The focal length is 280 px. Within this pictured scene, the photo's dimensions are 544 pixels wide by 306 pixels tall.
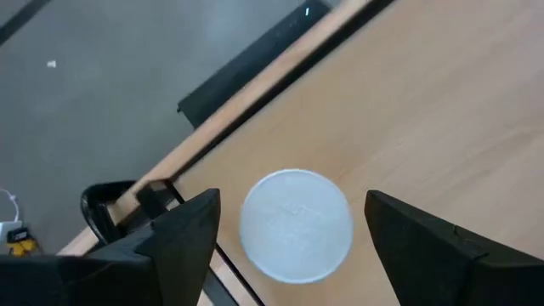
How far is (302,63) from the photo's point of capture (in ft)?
0.704

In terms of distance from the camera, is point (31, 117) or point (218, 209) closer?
point (218, 209)

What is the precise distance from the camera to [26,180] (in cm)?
102.1

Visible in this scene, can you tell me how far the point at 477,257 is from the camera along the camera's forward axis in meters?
0.058

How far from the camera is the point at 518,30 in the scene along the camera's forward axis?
0.169m

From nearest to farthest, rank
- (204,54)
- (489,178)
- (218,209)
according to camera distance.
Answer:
(218,209), (489,178), (204,54)

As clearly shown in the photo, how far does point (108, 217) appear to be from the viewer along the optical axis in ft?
1.016

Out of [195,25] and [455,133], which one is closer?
[455,133]

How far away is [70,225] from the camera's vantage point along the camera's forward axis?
0.995 meters

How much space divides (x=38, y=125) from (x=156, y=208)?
121.6 centimetres

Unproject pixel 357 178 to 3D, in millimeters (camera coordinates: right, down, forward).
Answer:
(52, 15, 172)

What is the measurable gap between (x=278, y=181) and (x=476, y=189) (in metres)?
0.135

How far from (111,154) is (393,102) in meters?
1.061

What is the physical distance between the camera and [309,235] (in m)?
0.105

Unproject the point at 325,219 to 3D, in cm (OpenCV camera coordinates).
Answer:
(2.0, 2.5, 10.5)

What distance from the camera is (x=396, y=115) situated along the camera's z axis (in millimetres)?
172

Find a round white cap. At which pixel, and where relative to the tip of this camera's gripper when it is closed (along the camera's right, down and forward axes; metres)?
(295, 224), offset (-0.002, 0.008, -0.004)

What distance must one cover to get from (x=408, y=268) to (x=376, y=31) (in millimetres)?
150
